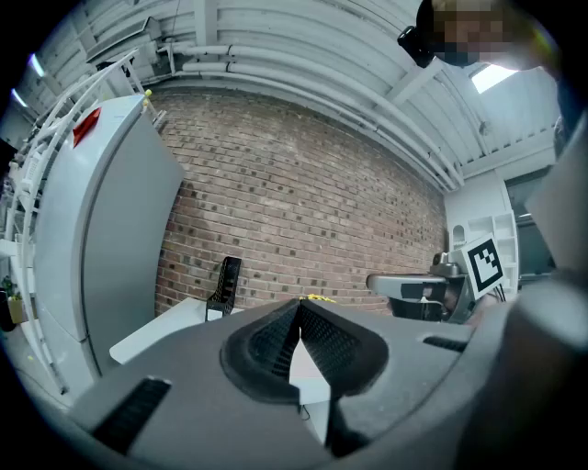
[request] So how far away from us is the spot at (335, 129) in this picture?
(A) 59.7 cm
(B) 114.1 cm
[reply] (B)
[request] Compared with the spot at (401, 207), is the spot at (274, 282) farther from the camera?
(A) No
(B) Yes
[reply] (A)
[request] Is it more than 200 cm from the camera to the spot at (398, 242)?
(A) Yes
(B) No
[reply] (B)
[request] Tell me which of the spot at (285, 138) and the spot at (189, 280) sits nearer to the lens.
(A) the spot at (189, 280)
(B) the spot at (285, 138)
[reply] (A)
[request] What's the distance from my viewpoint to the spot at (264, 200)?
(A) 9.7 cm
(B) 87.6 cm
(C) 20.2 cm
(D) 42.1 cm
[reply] (B)
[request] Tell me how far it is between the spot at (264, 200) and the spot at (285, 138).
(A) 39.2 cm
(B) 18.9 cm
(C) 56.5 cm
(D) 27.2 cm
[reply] (C)
